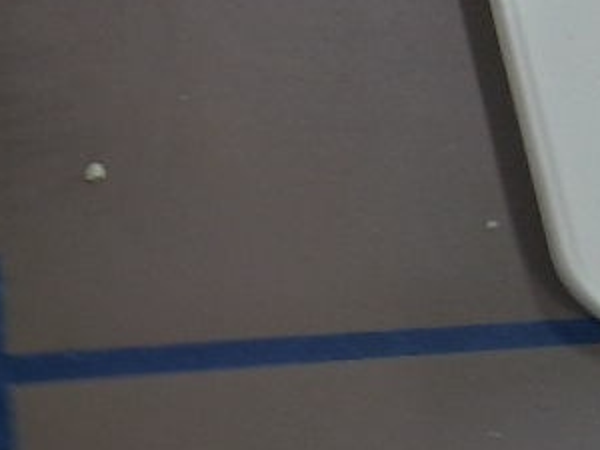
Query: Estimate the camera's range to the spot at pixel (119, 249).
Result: 35.5 cm.
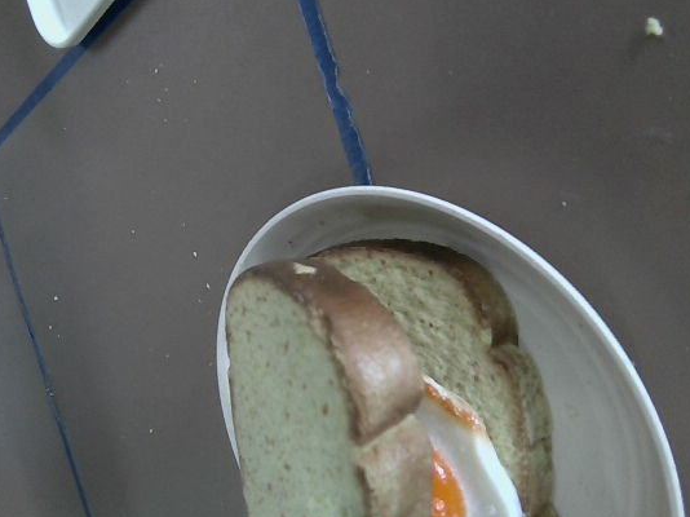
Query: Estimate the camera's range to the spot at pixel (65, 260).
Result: 44.4 cm.
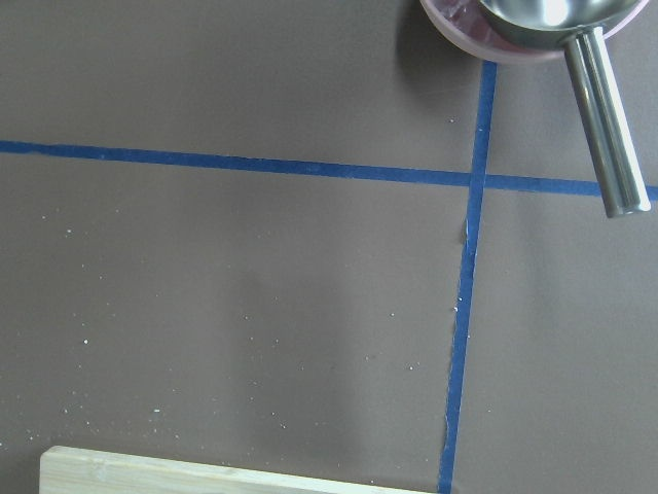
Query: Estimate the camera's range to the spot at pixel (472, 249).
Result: 35.0 cm.
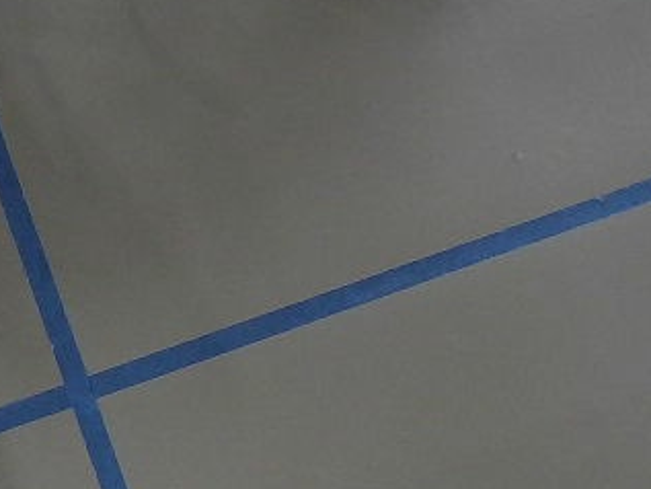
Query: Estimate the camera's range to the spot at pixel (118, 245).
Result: 39.7 cm.
